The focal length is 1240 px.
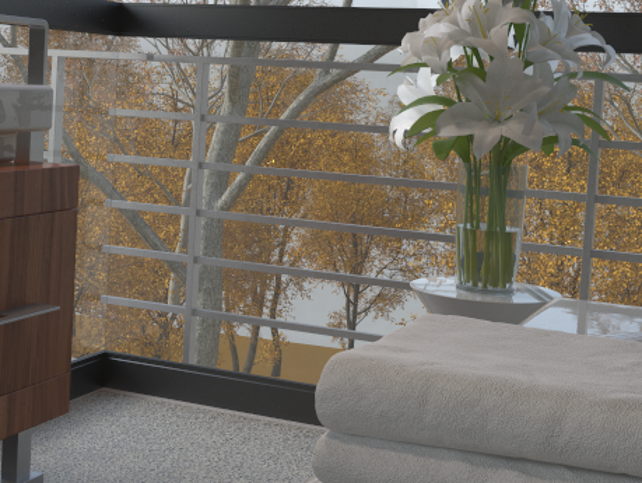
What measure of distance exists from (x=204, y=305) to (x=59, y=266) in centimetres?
1467

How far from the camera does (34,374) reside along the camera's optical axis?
2258mm

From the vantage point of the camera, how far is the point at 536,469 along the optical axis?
1.11m

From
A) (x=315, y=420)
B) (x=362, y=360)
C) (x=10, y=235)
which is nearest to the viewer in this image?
(x=362, y=360)

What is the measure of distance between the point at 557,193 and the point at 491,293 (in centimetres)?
426

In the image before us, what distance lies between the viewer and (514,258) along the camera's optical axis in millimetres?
2573

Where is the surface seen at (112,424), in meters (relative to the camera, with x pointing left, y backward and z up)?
(0.53, -3.14, -0.46)

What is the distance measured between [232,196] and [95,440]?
1336 cm

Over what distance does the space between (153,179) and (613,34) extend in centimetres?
3885

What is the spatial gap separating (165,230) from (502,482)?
52013mm

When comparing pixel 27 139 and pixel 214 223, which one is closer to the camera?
pixel 27 139

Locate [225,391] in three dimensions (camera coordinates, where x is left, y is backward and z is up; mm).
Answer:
(258, -3361, -402)

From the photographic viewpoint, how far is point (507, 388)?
3.66 feet

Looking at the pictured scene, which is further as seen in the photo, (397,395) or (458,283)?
(458,283)

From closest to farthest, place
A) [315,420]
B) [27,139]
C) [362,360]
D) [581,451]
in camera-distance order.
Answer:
[581,451] → [362,360] → [27,139] → [315,420]

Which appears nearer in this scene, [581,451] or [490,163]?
[581,451]

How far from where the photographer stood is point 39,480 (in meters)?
2.63

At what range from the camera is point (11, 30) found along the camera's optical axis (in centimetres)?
1454

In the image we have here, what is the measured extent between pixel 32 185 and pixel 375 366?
1.19 m

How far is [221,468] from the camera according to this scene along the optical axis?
286 cm

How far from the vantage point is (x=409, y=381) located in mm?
1141

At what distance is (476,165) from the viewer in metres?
2.54

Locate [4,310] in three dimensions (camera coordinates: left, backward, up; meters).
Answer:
(0.55, -2.15, -0.12)
